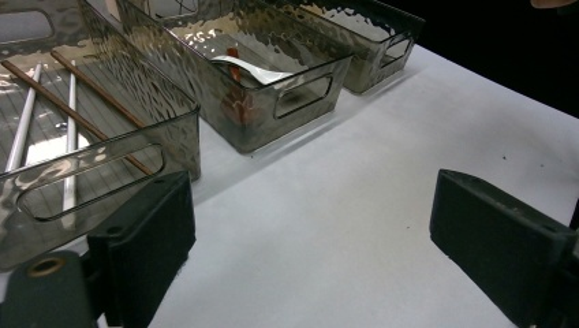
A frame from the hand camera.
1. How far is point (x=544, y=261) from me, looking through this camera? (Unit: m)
0.061 meters
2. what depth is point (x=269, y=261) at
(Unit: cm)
22.4 centimeters
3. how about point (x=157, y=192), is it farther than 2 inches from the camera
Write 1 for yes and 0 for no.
1
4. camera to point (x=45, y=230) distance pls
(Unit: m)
0.187 meters
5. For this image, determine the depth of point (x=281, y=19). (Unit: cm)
38.5 centimeters
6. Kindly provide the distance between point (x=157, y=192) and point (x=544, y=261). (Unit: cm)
9.3 centimeters
